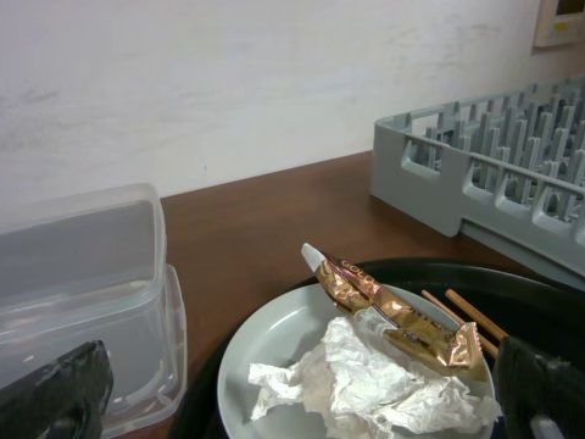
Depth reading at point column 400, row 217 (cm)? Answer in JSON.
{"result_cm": 50.4}
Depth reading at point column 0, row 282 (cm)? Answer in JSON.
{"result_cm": 38.3}
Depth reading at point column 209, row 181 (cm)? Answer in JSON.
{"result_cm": 63.6}
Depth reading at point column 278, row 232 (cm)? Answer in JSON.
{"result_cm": 49.7}
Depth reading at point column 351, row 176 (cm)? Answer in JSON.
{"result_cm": 63.3}
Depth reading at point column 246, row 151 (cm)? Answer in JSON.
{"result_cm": 63.9}
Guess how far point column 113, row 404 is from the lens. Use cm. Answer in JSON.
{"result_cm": 28.0}
